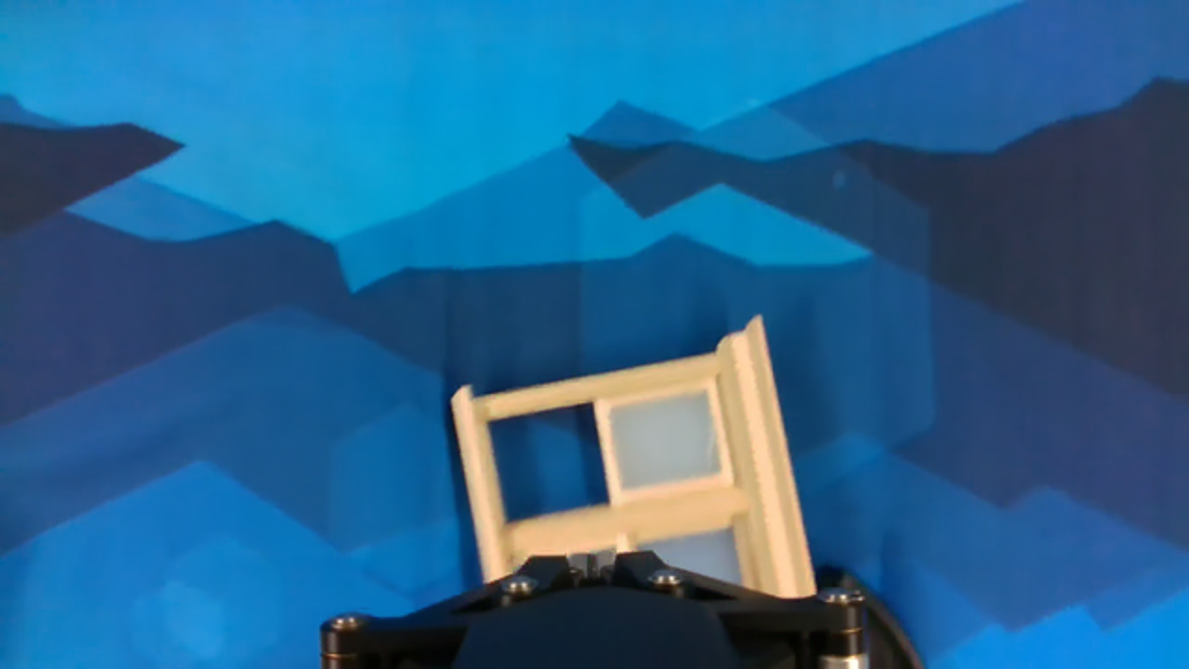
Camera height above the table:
38.7 centimeters.
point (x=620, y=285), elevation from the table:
0.0 centimeters.
